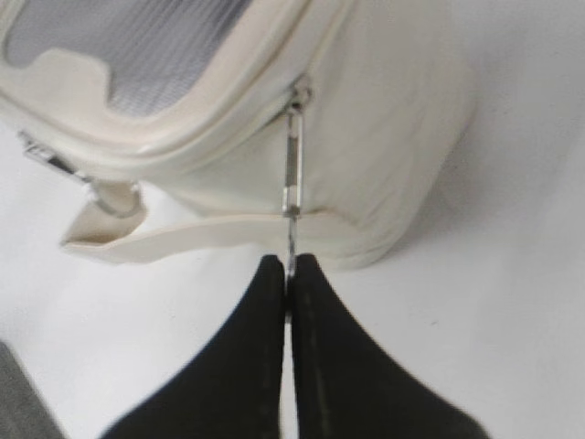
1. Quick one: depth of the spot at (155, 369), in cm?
20.5
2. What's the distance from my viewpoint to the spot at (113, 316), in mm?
224
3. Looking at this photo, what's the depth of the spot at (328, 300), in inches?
3.7
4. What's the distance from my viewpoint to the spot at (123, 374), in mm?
212
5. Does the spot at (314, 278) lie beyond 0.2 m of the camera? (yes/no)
No.
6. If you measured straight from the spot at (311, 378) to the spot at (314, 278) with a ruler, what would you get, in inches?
1.4
